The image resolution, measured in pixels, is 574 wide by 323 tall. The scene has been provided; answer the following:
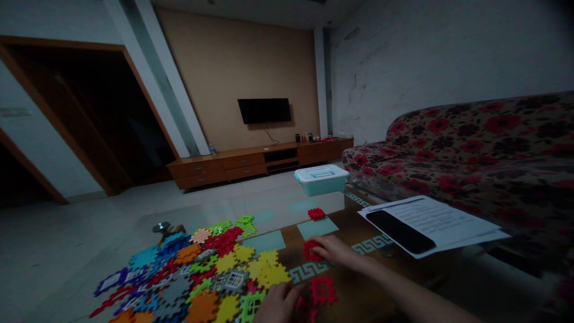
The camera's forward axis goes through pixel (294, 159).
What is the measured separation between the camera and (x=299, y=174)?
2.370ft

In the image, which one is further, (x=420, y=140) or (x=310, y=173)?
(x=420, y=140)

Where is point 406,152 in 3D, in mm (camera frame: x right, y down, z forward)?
(1106, -88, 1399)

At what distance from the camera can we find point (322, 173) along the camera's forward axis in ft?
2.338

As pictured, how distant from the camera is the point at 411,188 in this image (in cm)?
92.8

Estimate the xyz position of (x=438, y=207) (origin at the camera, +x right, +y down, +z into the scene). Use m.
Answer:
(0.547, 0.247, 0.538)

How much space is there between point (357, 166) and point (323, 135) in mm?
1573

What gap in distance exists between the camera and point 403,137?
4.755ft

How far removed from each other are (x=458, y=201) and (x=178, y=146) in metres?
2.723

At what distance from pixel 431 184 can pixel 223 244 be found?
111.5 centimetres

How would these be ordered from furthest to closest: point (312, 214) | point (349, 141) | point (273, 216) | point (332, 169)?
point (349, 141)
point (332, 169)
point (273, 216)
point (312, 214)

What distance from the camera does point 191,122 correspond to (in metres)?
1.788

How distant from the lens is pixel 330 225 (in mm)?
499

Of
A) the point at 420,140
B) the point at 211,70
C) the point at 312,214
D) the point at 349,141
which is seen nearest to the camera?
the point at 312,214

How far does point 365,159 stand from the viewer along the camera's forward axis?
1.212 meters

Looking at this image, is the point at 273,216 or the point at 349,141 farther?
the point at 349,141

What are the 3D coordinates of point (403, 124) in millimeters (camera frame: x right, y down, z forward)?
(1132, -469, 1468)

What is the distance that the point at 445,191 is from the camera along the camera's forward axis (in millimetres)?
793

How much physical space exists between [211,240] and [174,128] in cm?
198.6

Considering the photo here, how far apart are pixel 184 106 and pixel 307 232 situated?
2.140m

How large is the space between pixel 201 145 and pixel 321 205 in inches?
75.69

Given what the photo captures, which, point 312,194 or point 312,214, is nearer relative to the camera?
point 312,214

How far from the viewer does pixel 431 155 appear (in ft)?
4.210
